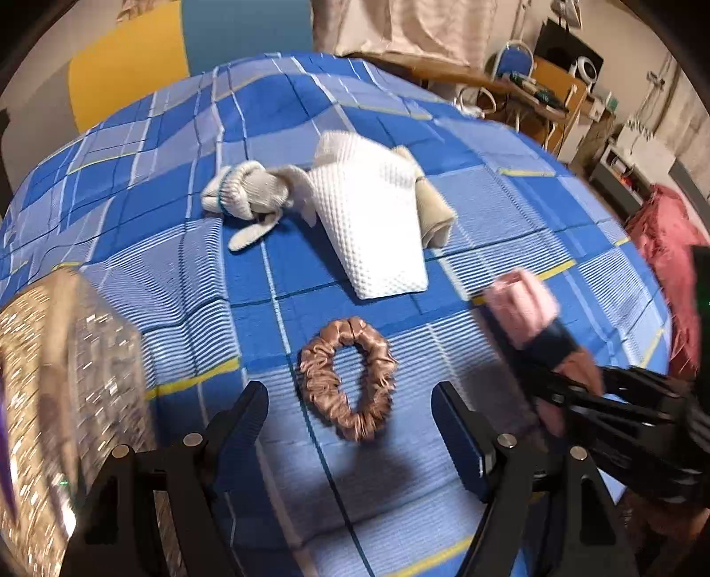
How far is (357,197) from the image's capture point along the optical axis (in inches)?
6.76

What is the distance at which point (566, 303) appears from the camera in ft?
0.65

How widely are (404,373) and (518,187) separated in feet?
0.96

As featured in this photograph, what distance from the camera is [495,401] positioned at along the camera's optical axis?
15.6 centimetres

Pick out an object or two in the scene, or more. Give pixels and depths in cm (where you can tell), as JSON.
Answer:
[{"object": "brown satin scrunchie", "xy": [349, 377], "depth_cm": 16.3}, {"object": "white waffle-textured cloth", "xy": [372, 221], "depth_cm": 17.7}, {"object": "blue plaid bedsheet", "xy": [275, 111], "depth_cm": 31.8}, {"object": "embossed metallic box", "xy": [58, 377]}, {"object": "cream rolled cloth", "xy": [432, 213], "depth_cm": 18.7}]

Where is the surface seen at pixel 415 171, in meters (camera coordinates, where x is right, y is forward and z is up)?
(0.052, 0.190, 0.108)

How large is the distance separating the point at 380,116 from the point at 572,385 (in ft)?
1.19

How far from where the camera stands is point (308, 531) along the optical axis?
4.46 inches

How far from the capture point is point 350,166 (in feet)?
0.56

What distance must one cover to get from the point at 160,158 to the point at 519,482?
551mm

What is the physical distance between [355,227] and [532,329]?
136mm

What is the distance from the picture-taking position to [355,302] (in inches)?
7.44

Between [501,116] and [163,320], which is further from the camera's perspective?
[501,116]

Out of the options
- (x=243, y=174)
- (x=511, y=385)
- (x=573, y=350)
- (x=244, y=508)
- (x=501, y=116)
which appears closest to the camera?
(x=244, y=508)

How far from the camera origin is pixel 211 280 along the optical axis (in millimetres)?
182

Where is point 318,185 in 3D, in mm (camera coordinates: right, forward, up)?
(-21, 175, 86)

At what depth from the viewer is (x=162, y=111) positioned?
15.08 inches

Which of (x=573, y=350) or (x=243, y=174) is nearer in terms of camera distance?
(x=573, y=350)
